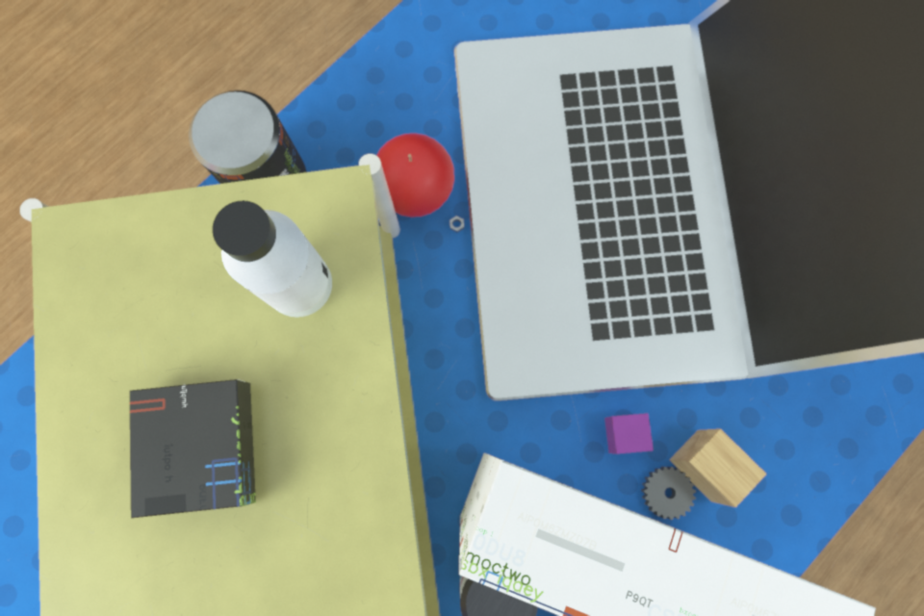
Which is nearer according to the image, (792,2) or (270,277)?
(270,277)

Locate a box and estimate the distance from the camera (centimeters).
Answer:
(191,448), 43.6 centimeters

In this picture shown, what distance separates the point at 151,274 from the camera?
0.488 m

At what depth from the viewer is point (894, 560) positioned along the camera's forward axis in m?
1.466

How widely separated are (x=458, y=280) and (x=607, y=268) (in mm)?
138

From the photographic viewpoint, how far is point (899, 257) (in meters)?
0.502

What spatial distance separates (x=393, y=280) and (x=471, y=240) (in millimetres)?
85

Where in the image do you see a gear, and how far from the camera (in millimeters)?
(677, 498), 600 millimeters

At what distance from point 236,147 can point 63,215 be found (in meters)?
0.136

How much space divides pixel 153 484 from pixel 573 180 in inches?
17.20

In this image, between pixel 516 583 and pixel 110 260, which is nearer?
pixel 516 583

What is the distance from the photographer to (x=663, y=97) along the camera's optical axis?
671 millimetres

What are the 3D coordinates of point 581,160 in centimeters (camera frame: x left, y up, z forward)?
(-11.4, 14.0, 65.8)

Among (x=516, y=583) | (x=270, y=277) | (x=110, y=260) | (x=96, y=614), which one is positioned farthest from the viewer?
(x=110, y=260)

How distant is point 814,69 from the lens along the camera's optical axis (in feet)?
1.850

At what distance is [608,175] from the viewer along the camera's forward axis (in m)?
0.655

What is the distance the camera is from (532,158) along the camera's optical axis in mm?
660

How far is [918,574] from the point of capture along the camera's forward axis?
146.1 centimetres

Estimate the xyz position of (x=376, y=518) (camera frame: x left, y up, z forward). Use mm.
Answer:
(56, -138, 456)
